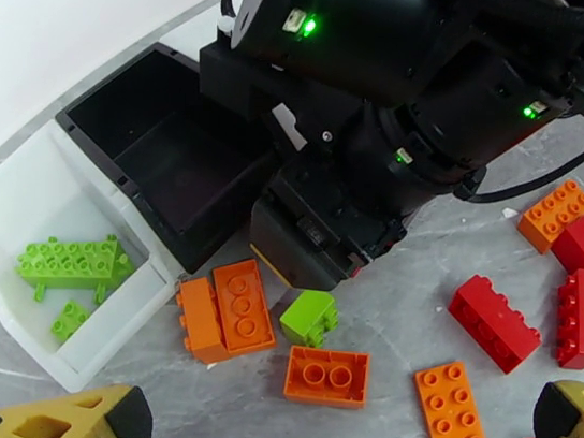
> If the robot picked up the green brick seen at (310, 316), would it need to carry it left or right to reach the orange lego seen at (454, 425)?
Right.
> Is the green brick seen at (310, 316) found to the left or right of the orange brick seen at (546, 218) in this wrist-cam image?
Left.
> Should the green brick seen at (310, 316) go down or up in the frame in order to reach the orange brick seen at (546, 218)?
Up.
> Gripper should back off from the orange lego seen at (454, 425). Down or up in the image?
Up.
